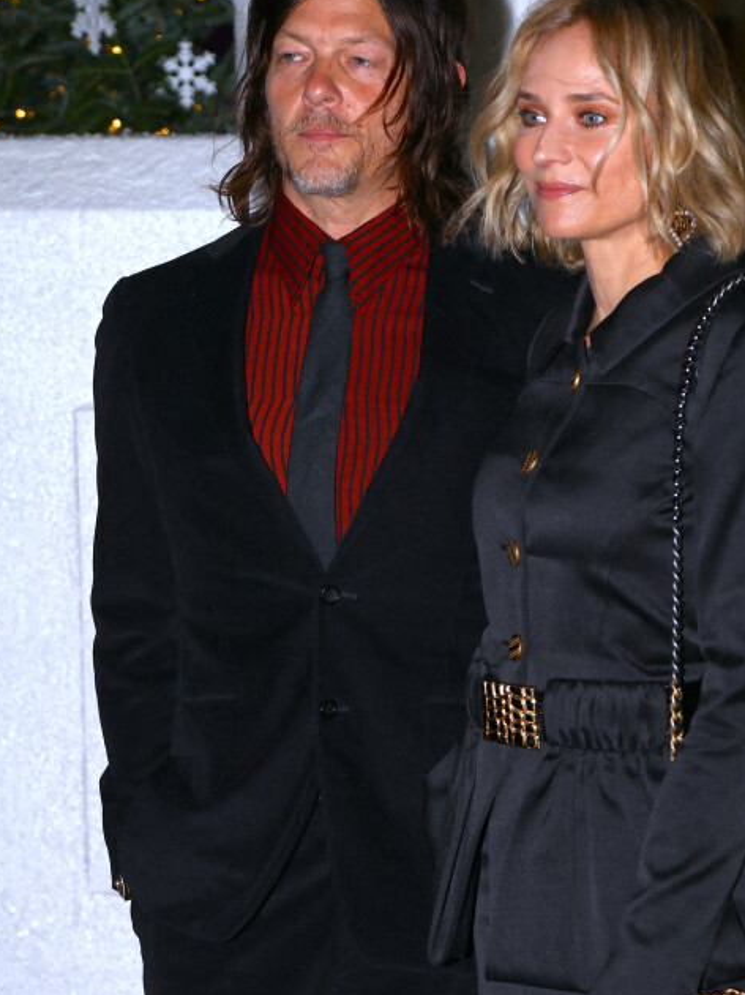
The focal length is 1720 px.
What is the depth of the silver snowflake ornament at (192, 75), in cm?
473.4
